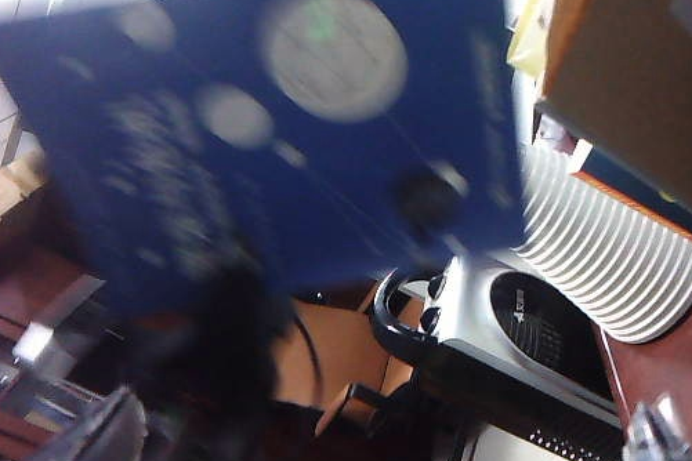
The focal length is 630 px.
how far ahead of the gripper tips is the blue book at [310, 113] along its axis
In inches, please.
7.7
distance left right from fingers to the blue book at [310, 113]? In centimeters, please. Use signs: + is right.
-5.0
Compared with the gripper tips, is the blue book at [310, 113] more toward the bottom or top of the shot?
top
